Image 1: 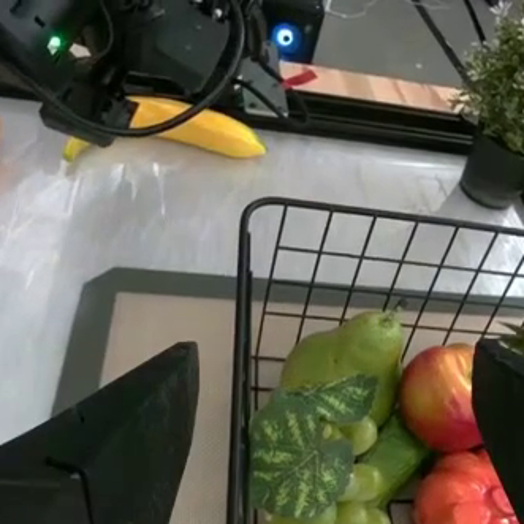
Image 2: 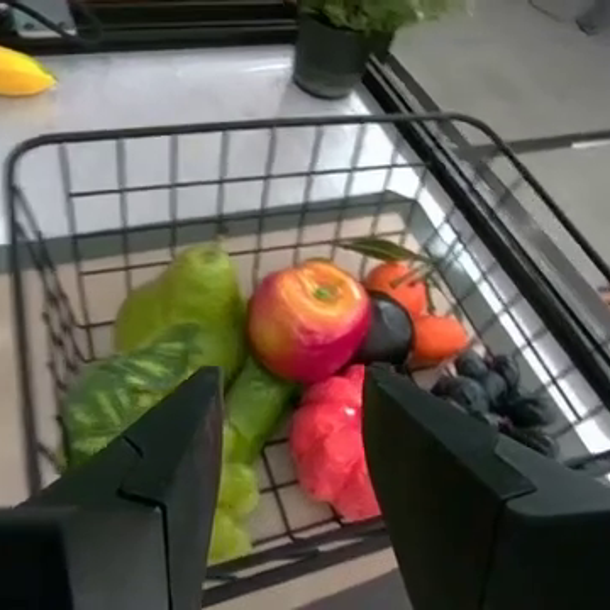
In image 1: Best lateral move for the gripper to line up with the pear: right.
